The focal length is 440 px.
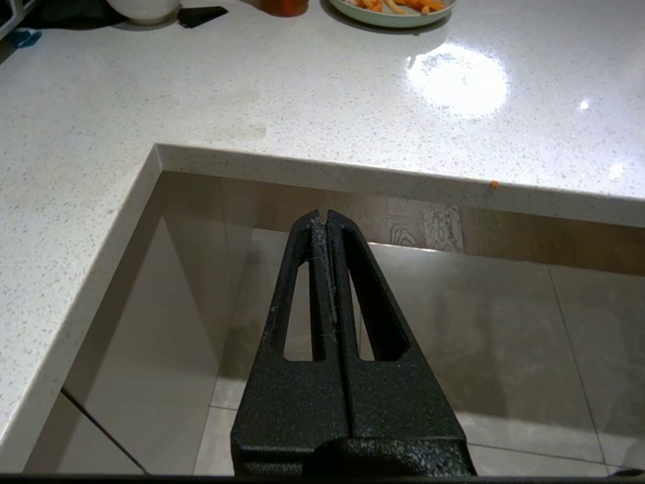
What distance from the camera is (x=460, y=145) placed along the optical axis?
0.496 m

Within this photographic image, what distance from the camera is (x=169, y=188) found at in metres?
0.538

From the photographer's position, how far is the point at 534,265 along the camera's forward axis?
5.092ft

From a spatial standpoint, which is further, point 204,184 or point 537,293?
point 537,293

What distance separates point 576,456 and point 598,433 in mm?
97

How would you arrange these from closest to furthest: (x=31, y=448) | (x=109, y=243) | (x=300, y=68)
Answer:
(x=31, y=448) → (x=109, y=243) → (x=300, y=68)

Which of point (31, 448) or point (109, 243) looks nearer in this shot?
point (31, 448)

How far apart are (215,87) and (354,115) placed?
0.565ft

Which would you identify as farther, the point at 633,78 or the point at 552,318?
the point at 552,318

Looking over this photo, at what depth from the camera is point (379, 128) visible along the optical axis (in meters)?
0.504

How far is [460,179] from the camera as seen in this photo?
1.519ft

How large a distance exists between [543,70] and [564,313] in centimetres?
104.0

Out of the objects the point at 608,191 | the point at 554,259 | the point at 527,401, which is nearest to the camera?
the point at 608,191

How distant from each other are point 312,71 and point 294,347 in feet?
2.752

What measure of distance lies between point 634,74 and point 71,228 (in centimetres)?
71.6

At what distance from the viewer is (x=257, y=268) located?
1424 mm

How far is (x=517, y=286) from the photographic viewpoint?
1.488 metres

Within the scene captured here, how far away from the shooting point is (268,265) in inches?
56.61

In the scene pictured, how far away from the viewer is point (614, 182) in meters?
0.476

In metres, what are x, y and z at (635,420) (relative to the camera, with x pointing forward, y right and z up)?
(1.227, 0.826, -0.472)

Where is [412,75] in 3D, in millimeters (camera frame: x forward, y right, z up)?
(582, 114, 215)

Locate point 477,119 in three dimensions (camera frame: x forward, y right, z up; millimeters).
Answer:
(531, 178, 143)

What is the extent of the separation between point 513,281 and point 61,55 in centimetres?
140.3
